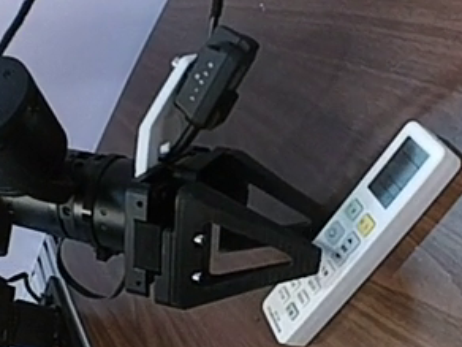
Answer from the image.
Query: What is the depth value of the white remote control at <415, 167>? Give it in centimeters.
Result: Around 28.1 cm.
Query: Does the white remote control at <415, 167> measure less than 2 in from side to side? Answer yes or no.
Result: yes
